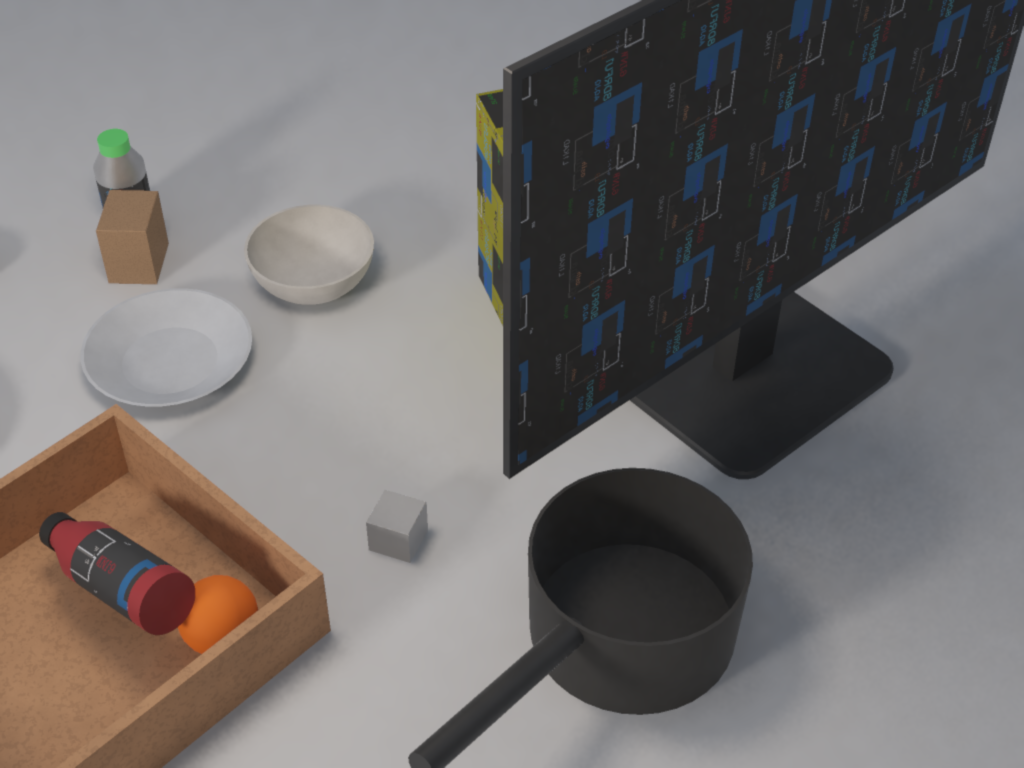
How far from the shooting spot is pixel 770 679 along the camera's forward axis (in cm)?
118.8

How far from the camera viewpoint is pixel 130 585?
44.49 inches

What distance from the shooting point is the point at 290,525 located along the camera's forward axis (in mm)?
1293

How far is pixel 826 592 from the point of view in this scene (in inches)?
49.09

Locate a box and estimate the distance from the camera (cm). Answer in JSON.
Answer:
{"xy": [132, 237], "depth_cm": 146.1}

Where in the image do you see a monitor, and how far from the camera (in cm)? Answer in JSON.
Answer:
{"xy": [723, 207], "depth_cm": 119.6}

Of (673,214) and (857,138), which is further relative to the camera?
(857,138)

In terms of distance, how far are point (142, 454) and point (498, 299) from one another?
37.2 cm

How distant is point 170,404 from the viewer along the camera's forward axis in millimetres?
1359

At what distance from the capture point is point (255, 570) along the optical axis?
4.063ft

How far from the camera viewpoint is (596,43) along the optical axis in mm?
974

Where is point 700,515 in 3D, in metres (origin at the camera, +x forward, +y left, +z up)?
(1.219, -0.150, -0.105)

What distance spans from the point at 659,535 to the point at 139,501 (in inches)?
17.46

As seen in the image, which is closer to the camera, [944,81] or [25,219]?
[944,81]

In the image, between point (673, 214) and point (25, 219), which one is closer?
point (673, 214)

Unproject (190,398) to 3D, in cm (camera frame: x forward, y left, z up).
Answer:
(136.4, 28.7, -1.3)

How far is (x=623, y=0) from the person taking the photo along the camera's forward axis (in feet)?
6.142

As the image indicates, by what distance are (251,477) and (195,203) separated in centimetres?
39.1

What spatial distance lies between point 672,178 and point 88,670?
586 mm
